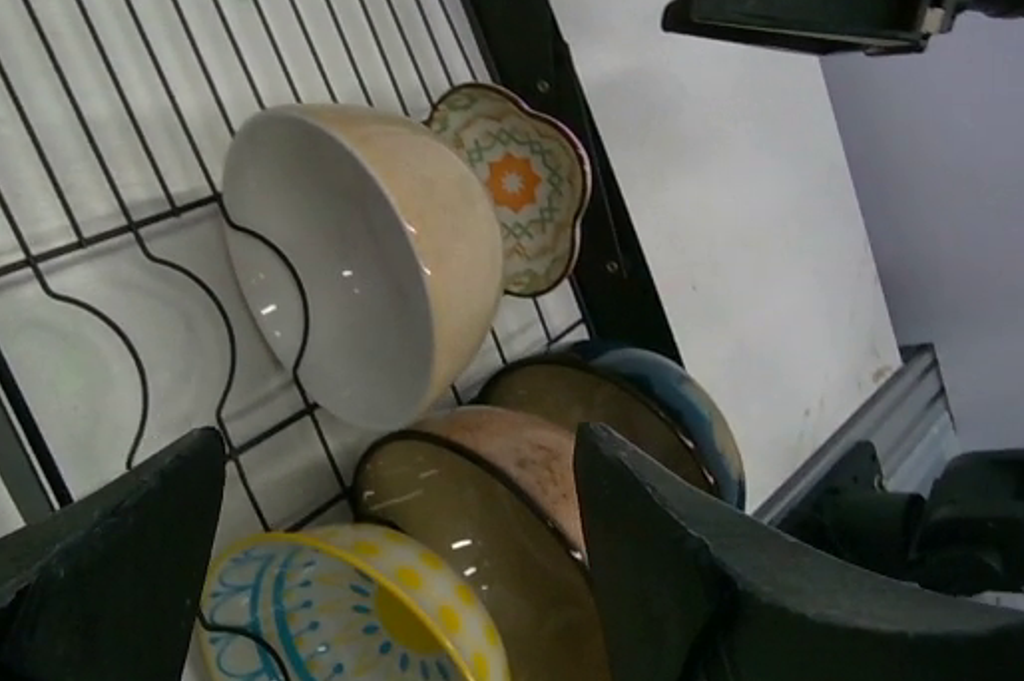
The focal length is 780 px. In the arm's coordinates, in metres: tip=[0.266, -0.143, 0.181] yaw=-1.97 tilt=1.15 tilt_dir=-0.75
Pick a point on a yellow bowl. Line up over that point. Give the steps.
Yellow bowl: at (361, 656)
Spot straight below the gripper: (125, 437)
Offset right in the image ≈ 0.088 m
Offset up in the image ≈ -0.082 m
Image right, in the arm's axes = (cos(yaw), sin(yaw)) = (cos(-1.97), sin(-1.97)) = (-0.389, -0.921)
Image up, in the arm's axes = (-sin(yaw), cos(yaw)) = (0.921, -0.389)
Move = offset right × image right + offset up × image up = 0.088 × (-0.389, -0.921) + (-0.082) × (0.921, -0.389) = (-0.110, -0.049) m
Target = tip + move = (0.266, -0.143) + (-0.110, -0.049) = (0.156, -0.192) m
Distance to move = √((-0.110)² + (-0.049)²) = 0.120 m
Lined up to begin with (within 0.02 m)? 0.120 ≥ 0.02, so no
